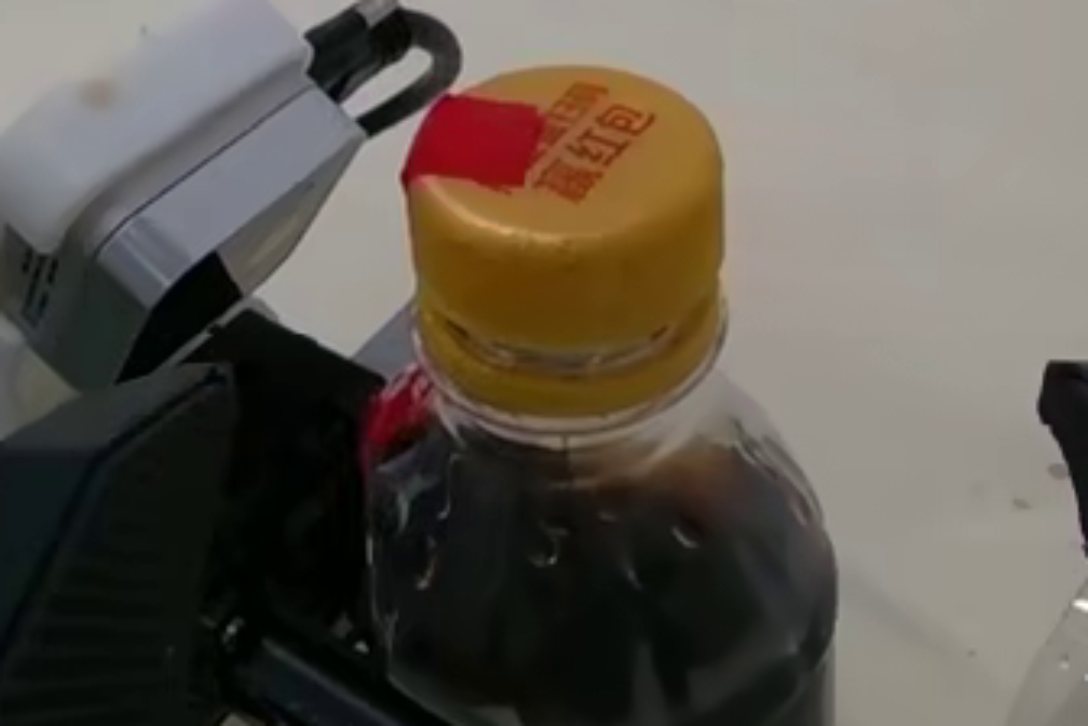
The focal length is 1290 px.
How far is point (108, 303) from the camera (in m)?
0.149
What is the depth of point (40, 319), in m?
0.158
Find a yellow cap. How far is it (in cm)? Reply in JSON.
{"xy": [565, 267], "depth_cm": 10.9}
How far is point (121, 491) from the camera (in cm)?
7.8
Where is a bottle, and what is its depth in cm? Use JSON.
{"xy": [600, 559], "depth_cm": 13.3}
